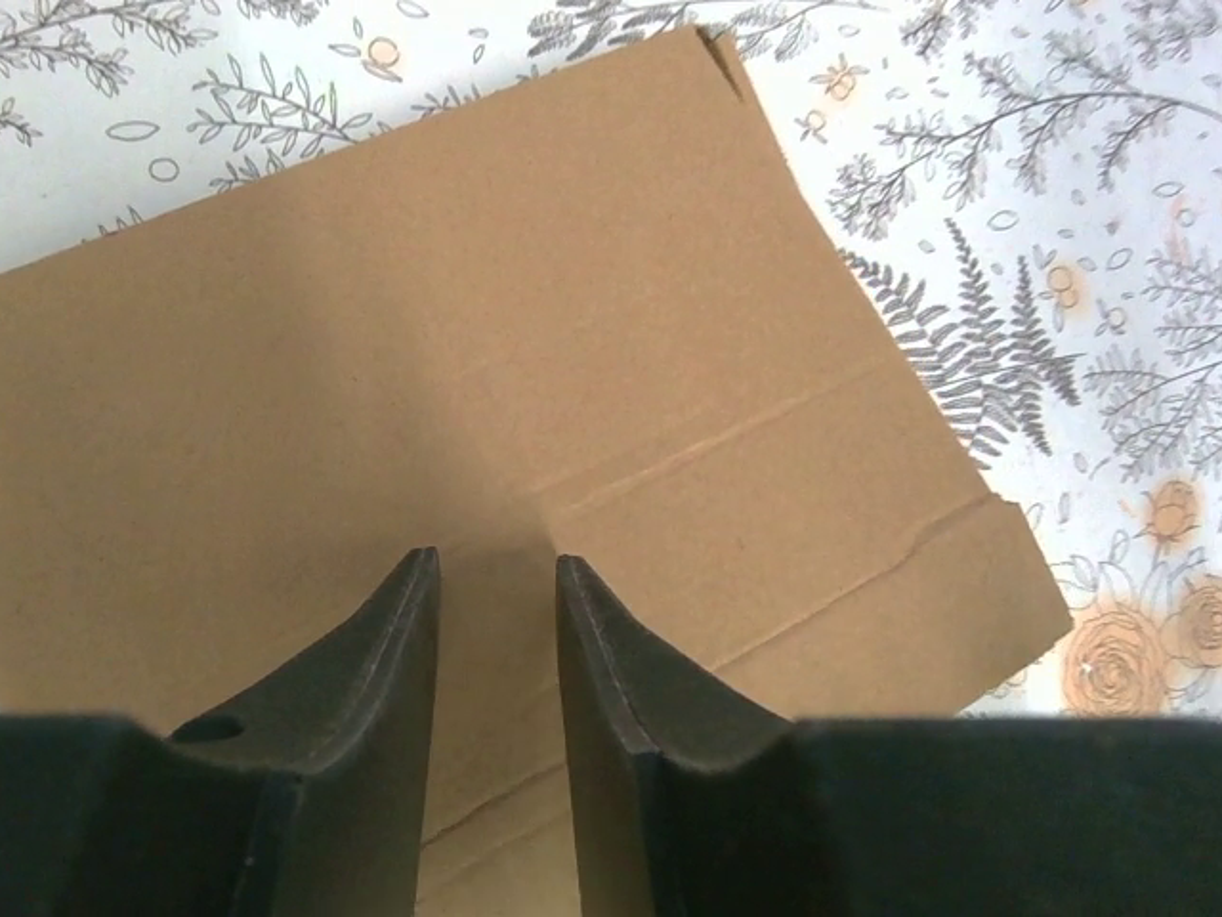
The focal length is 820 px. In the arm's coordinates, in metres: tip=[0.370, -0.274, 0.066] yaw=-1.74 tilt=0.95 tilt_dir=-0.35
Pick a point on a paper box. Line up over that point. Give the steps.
Paper box: at (506, 342)
Going straight down, the gripper lands at: (492, 568)
Error right in the image ≈ 0.004 m
Error up in the image ≈ 0.043 m
Image right, in the arm's axes = (cos(yaw), sin(yaw)) = (cos(-1.74), sin(-1.74)) = (-0.168, -0.986)
Image up, in the arm's axes = (-sin(yaw), cos(yaw)) = (0.986, -0.168)
Move = error right * image right + error up * image up = 0.004 * (-0.168, -0.986) + 0.043 * (0.986, -0.168) = (0.042, -0.011) m
Goal = tip + move = (0.370, -0.274) + (0.042, -0.011) = (0.412, -0.285) m
Distance to move = sqrt(0.042^2 + (-0.011)^2) = 0.043 m
Lined up before moving (within 0.02 m)? 0.043 >= 0.02, so no
